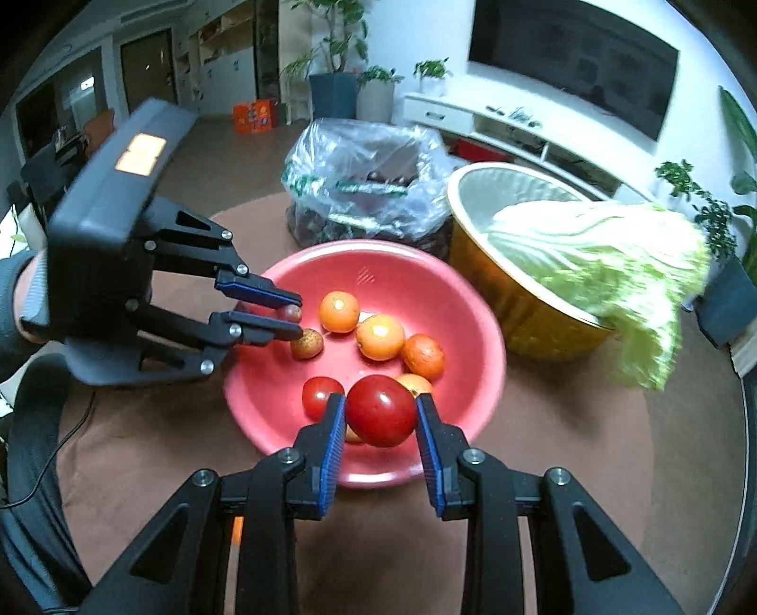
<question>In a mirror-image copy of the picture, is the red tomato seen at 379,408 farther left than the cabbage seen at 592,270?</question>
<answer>no</answer>
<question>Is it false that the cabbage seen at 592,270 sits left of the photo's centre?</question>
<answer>yes</answer>
